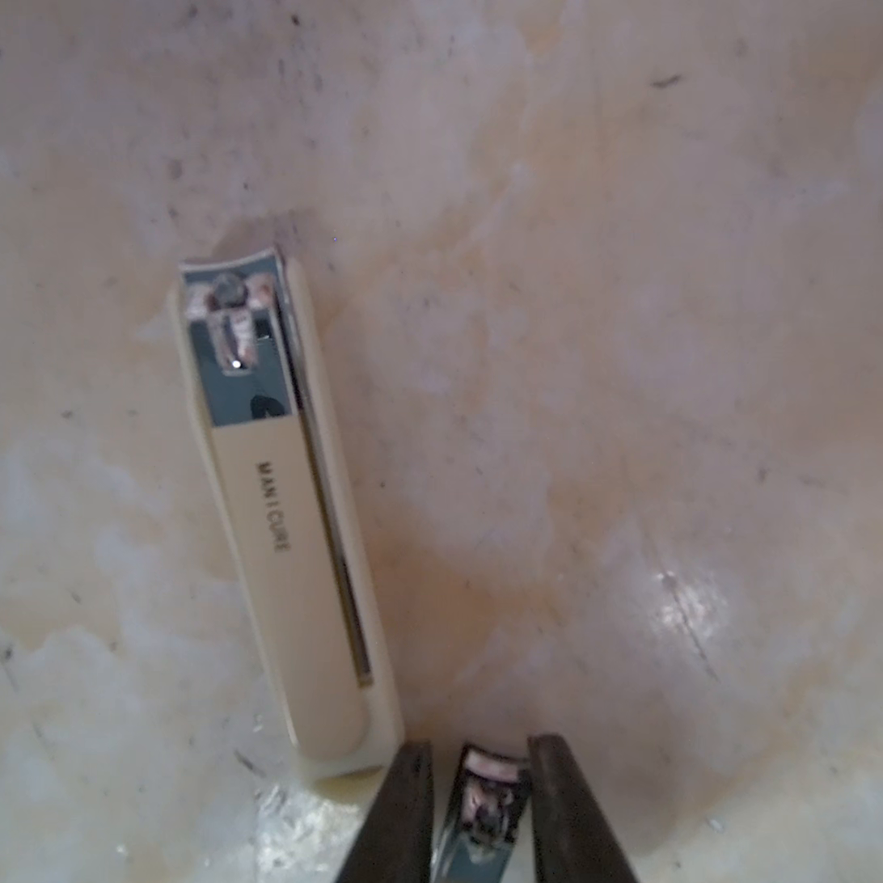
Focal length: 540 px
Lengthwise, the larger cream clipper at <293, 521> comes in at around 88 mm.
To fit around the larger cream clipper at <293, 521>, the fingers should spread 22 mm.
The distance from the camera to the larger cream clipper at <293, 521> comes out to 91 mm.
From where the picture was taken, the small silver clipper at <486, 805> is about 101 mm away.
